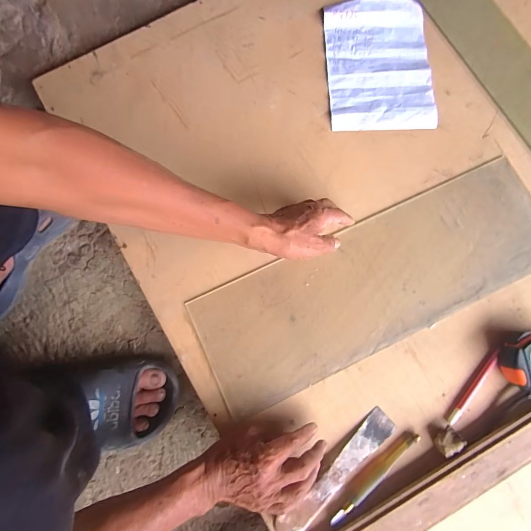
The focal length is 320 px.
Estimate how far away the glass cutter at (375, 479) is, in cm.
42.4
